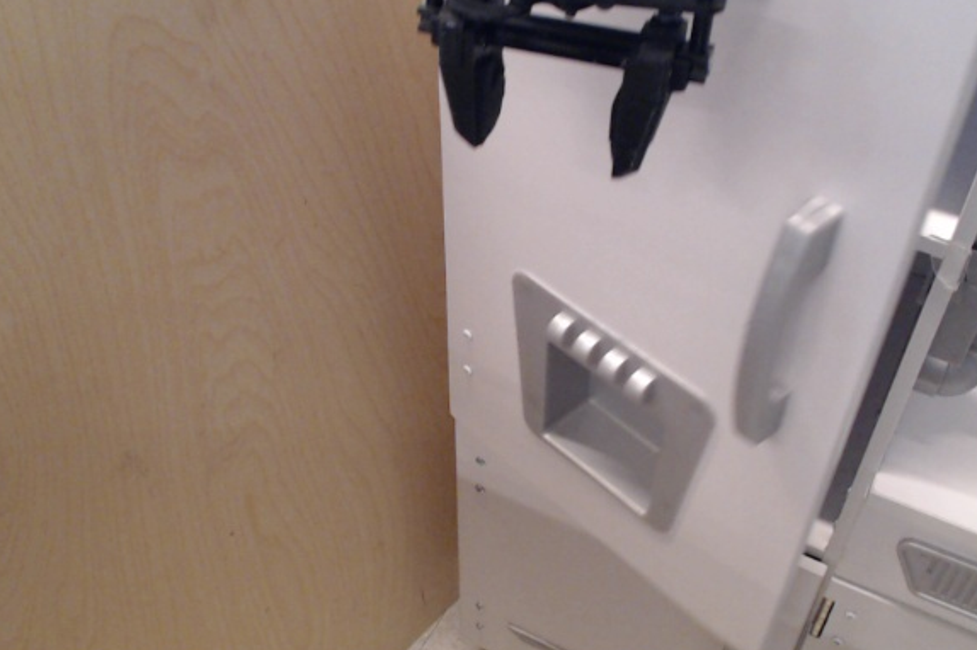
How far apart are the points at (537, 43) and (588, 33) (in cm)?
1.8
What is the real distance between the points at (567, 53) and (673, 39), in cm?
3.6
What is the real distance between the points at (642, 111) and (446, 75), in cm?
7.0
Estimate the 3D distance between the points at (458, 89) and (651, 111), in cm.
6.9
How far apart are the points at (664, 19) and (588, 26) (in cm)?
2.6
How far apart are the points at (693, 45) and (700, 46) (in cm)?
0.2
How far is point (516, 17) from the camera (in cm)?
35.0
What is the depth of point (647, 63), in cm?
32.8
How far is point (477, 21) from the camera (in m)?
0.349
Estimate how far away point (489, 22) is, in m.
0.351
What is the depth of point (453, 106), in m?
0.369
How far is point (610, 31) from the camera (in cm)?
34.4
